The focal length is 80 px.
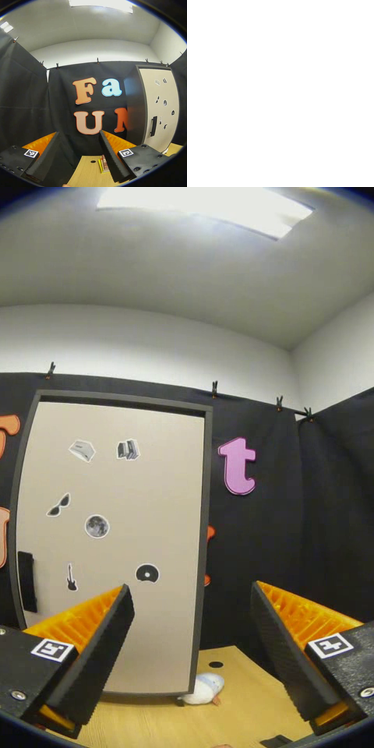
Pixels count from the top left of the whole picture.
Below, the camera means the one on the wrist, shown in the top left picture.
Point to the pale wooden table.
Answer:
(87,173)

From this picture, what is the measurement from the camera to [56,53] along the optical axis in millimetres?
1420

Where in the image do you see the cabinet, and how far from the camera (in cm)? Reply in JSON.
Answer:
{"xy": [133, 114], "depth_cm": 59.6}

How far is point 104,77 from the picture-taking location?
1.010 m

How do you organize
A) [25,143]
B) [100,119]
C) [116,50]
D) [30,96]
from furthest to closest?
[116,50] > [100,119] > [30,96] > [25,143]

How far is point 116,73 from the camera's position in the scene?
40.37 inches

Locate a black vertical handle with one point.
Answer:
(153, 126)

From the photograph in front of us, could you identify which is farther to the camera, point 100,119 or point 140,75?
point 100,119

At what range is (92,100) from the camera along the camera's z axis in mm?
941

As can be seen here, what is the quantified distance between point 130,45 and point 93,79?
4.587 feet

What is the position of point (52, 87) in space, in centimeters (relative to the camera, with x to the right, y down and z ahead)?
(-50.9, -9.4, 95.4)

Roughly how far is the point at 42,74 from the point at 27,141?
840 millimetres

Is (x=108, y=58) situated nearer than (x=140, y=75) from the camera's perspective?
No

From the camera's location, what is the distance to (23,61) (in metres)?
0.459

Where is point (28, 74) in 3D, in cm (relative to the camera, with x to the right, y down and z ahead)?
(-56.4, -19.7, 55.0)

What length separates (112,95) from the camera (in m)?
0.945

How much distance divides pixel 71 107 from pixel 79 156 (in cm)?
80.3

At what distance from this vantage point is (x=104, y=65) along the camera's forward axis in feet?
3.473

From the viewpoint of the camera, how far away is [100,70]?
40.88 inches

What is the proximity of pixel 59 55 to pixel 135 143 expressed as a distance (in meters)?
1.876
